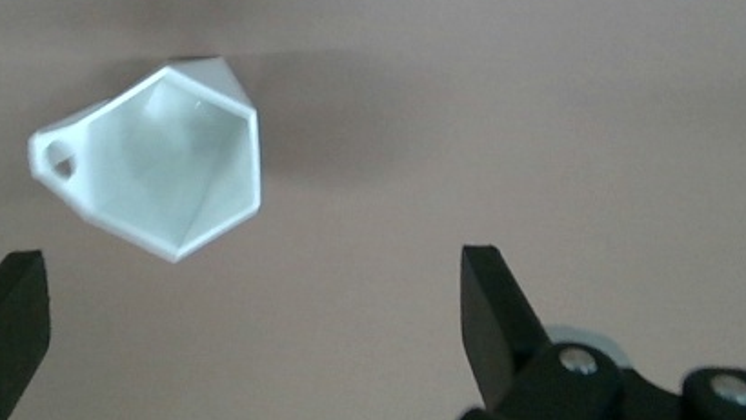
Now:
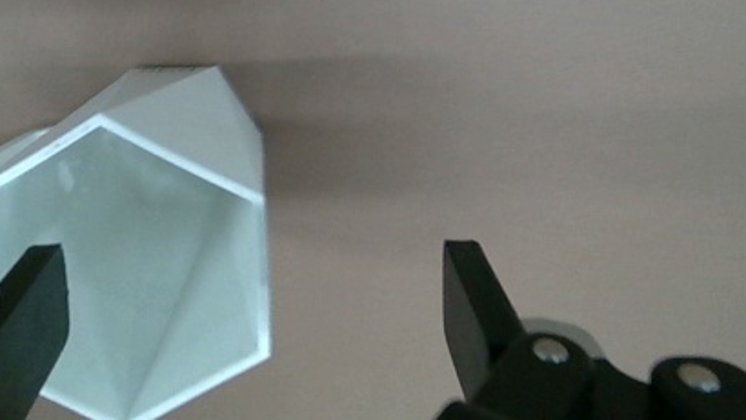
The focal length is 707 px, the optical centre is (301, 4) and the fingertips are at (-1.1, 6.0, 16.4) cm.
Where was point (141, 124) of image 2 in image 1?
[188, 74]
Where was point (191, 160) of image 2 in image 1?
[219, 93]
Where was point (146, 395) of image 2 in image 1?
[190, 233]
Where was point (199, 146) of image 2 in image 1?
[222, 88]
